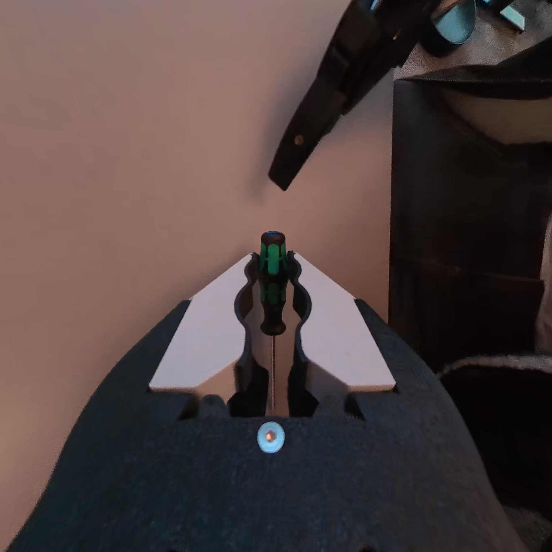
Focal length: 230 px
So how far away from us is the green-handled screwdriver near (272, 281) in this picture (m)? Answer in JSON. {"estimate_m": 0.144}
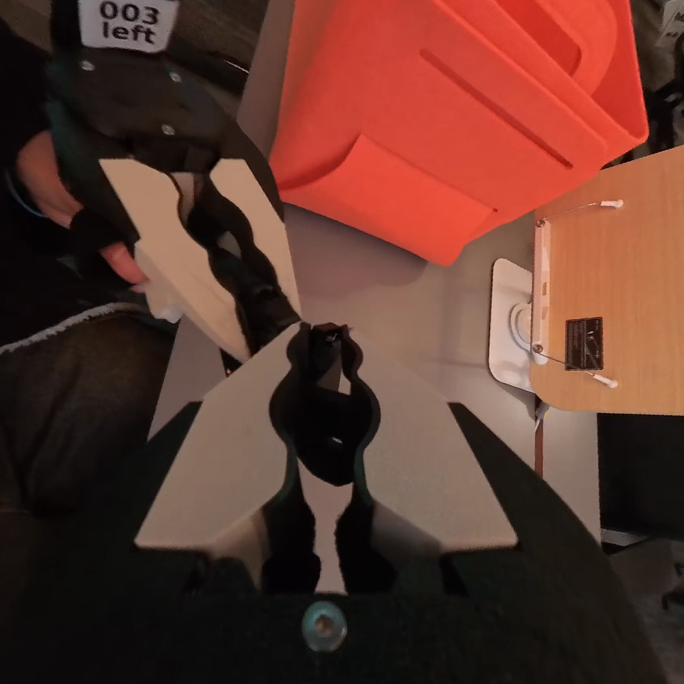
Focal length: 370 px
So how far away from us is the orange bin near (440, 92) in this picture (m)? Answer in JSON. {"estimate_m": 0.340}
